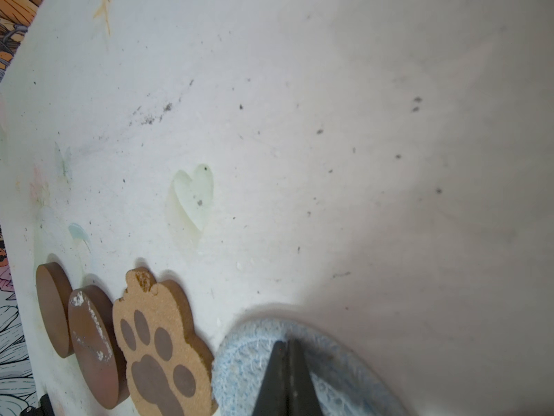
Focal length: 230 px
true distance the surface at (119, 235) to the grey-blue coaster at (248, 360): 147 millimetres
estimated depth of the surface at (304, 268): 97 millimetres
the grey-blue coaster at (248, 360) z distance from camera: 114 millimetres
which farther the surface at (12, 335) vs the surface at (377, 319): The surface at (12, 335)
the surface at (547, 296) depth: 57 millimetres
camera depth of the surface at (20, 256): 414 millimetres
